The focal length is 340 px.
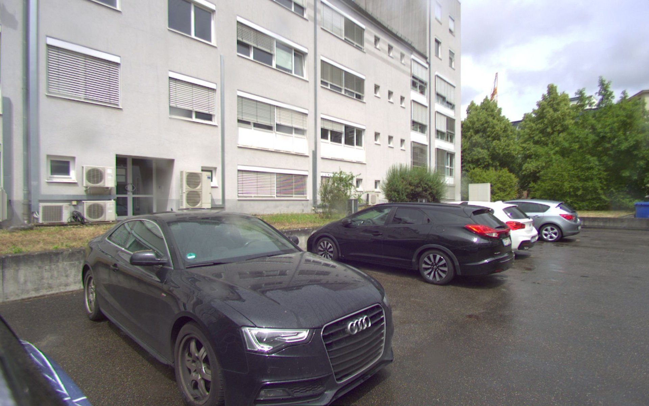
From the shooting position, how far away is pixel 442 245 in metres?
5.93

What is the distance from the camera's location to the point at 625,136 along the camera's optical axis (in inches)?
805

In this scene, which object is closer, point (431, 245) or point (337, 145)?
point (431, 245)

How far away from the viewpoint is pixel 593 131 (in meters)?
21.9

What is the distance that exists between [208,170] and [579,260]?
1216 cm

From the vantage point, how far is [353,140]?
73.6ft

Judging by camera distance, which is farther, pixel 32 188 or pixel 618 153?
pixel 618 153

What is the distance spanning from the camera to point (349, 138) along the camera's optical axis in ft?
74.5

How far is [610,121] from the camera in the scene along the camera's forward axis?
21.3m

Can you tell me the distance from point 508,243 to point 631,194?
23653 mm

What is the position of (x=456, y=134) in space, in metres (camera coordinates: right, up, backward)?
(13.12, 6.27, -32.30)

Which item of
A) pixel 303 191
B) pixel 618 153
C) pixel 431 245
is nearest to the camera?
pixel 431 245

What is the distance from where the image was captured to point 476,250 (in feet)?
18.4

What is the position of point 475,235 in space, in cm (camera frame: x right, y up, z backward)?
(273, -57, -590)

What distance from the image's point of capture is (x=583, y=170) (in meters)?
22.6

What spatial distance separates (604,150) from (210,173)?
25142mm

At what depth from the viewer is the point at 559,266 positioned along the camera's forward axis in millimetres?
11764

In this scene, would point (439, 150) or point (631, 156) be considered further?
point (439, 150)

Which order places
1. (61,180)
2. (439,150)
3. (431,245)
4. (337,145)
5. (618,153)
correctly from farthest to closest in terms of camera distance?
(439,150), (618,153), (337,145), (61,180), (431,245)

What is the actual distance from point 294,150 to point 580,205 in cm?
1944

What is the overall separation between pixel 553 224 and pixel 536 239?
184 inches

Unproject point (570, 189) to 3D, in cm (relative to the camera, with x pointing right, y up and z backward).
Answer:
(1698, 79, -2280)

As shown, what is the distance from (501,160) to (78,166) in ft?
135
